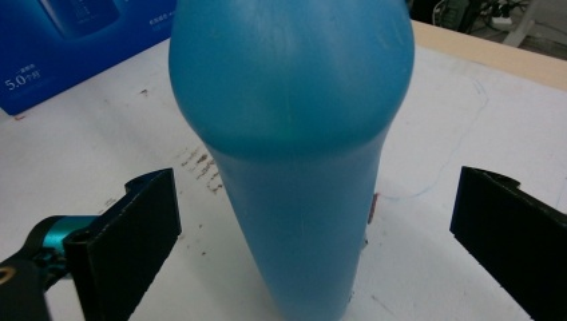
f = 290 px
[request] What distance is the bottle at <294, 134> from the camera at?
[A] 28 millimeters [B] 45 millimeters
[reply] [B] 45 millimeters
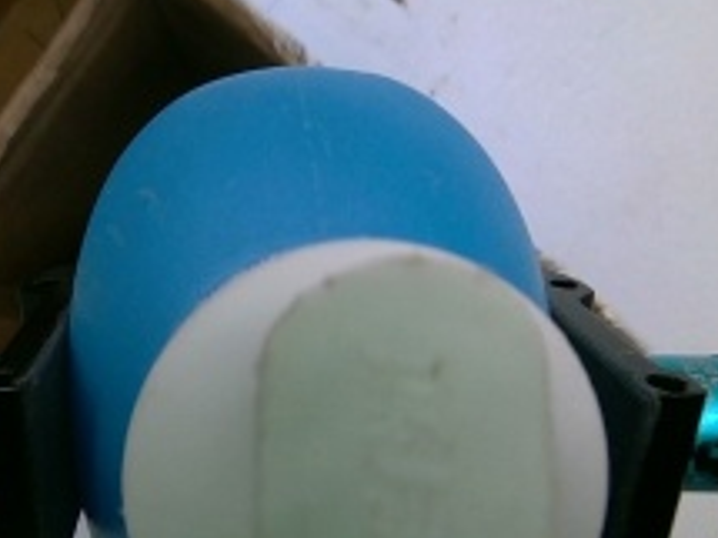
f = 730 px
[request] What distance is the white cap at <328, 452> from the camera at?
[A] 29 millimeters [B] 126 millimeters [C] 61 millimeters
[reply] [C] 61 millimeters
